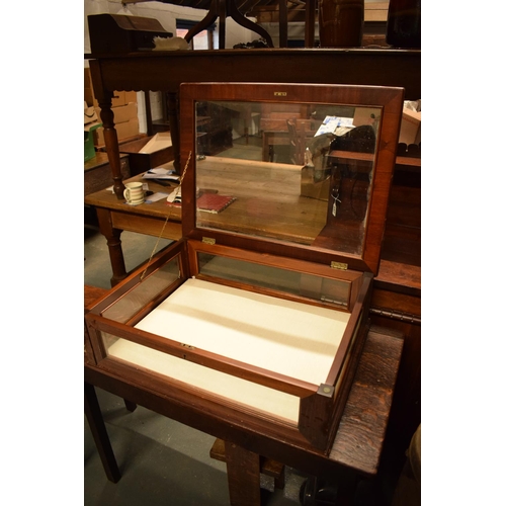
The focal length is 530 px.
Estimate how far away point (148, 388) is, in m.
1.10
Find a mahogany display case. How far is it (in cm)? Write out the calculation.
Pixel: (262, 265)
Endpoints: (201, 408), (338, 86)
Apparent size = sqrt((338 - 201)^2 + (408 - 86)^2) = 350 px
Actual size: about 81.1 cm
Depth = focal length * actual size / apparent size = 530 * 81.1 / 350 = 122.8 cm
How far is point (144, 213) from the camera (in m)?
1.82
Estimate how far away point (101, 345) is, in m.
1.11
